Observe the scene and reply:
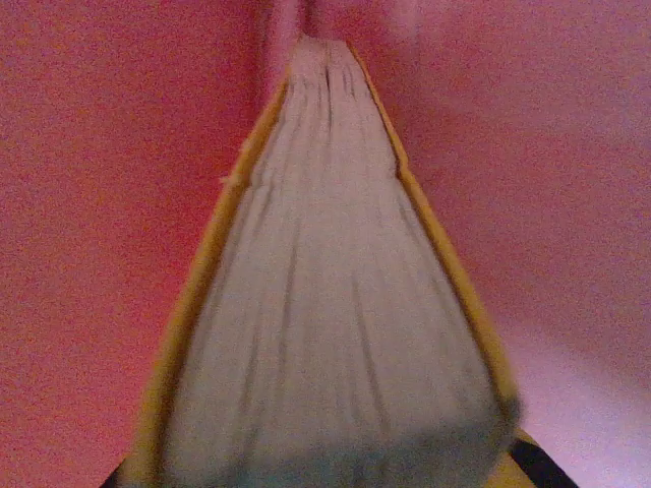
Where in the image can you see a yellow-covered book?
[326,305]

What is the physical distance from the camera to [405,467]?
5.8 cm
